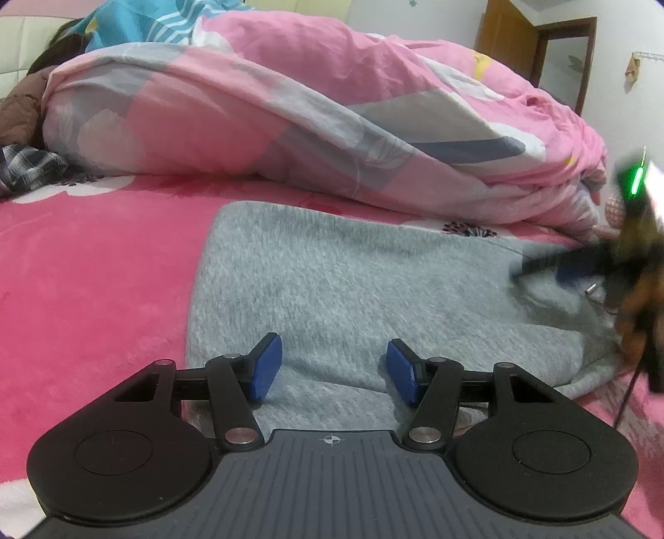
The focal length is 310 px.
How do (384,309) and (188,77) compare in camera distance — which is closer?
(384,309)

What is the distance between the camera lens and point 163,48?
0.911ft

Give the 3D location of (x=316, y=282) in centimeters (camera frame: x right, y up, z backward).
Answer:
(-1.1, -0.6, -21.0)

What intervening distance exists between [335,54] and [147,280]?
12.59 inches

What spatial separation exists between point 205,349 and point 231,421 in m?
0.082

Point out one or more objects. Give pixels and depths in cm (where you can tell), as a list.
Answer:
- plaid cloth [29, 169]
- pink bedspread [91, 282]: 17.2 cm
- wooden door [530, 53]: 188.6 cm
- grey folded garment [352, 285]: 21.8 cm

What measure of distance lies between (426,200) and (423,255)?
16.5cm

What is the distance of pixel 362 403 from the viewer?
0.414 feet

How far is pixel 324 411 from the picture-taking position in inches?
4.75

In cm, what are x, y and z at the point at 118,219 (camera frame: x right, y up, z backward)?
(-21.9, 5.5, -26.0)

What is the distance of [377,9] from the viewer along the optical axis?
1847 millimetres

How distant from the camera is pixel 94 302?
0.158 m

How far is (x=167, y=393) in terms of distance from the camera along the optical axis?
0.248 feet

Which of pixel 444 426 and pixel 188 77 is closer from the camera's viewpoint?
pixel 444 426

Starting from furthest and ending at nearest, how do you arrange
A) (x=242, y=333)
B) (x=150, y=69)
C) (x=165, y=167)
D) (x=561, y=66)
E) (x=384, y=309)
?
(x=561, y=66) > (x=165, y=167) > (x=150, y=69) > (x=384, y=309) > (x=242, y=333)

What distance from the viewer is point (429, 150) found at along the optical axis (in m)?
0.374

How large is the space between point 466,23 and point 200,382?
3.053 meters

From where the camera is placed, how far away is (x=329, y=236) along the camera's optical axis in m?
0.264
